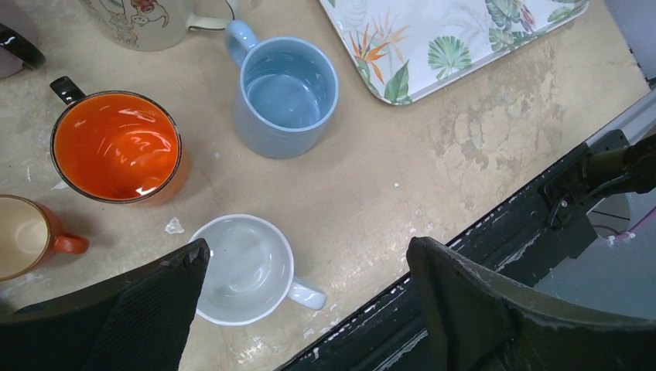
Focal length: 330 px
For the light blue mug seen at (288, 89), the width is 9.2 cm.
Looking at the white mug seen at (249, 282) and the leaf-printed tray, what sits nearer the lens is the white mug.
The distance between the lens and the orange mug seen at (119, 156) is 31.6 cm.
